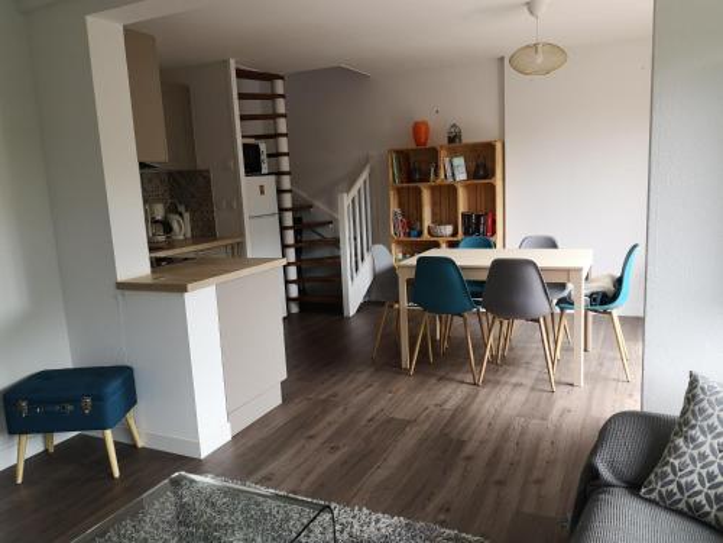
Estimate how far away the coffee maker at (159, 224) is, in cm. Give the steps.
Opposite edges: (156, 201), (160, 241)
Physical size ~ 34.7 cm
Size in pixels = sqrt((160 - 156)**2 + (241 - 201)**2) = 40 px
Focal length ~ 580 px
Distance from the camera = focal length * physical size / size in pixels = 580 * 34.7 / 40 = 503.1 cm
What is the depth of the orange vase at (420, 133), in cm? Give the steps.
Opposite edges: (420, 119), (420, 147)
Physical size ~ 27.1 cm
Size in pixels = 147 - 119 = 28 px
Distance from the camera = focal length * physical size / size in pixels = 580 * 27.1 / 28 = 561.4 cm
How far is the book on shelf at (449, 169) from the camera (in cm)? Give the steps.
Opposite edges: (446, 157), (450, 181)
Physical size ~ 23.8 cm
Size in pixels = sqrt((450 - 446)**2 + (181 - 157)**2) = 24 px
Distance from the camera = focal length * physical size / size in pixels = 580 * 23.8 / 24 = 575.2 cm
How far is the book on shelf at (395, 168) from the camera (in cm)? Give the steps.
Opposite edges: (395, 153), (396, 184)
Physical size ~ 31.3 cm
Size in pixels = sqrt((396 - 395)**2 + (184 - 153)**2) = 31 px
Distance from the camera = focal length * physical size / size in pixels = 580 * 31.3 / 31 = 585.6 cm
